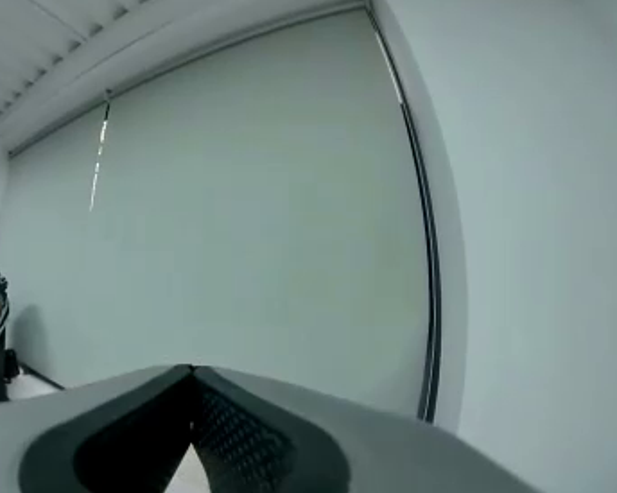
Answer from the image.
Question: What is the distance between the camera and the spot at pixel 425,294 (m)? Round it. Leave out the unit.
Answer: 1.03

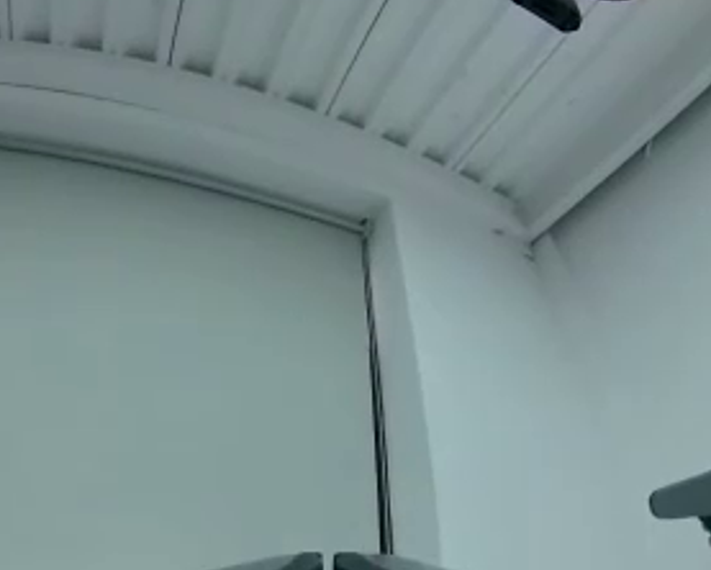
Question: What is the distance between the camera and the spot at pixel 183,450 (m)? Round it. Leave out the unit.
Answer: 0.93

